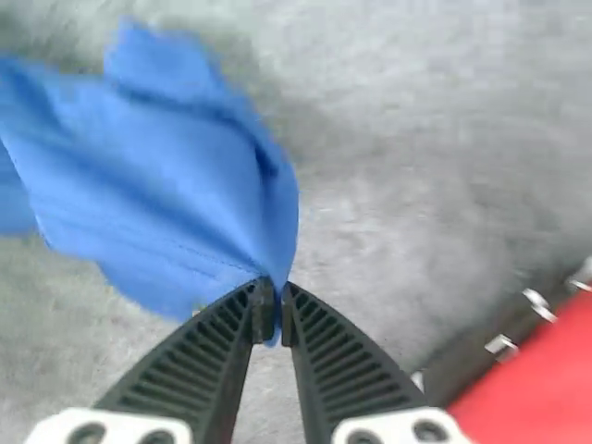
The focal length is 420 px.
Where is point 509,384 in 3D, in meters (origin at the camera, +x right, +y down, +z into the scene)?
(0.102, 0.081, 0.209)

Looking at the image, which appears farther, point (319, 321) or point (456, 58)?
point (456, 58)

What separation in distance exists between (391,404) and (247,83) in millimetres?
189

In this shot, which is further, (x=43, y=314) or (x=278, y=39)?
(x=43, y=314)

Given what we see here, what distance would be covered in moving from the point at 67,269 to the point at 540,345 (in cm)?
26.2

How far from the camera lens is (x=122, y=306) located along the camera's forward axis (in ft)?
0.835

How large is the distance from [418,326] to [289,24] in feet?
0.642

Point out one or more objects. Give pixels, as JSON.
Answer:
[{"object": "blue shirt", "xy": [158, 204]}]

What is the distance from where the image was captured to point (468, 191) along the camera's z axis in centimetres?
24.9

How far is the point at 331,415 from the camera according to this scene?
8.1cm

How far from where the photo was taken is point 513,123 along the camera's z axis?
241 mm

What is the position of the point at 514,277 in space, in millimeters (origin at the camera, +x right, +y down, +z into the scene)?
(132, 34, 263)

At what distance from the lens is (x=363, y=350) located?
0.328ft

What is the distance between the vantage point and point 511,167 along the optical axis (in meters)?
0.247

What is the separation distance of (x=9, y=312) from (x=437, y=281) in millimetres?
262

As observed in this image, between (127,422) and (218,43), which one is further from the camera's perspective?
(218,43)

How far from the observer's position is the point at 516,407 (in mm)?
210

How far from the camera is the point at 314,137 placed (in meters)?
0.237
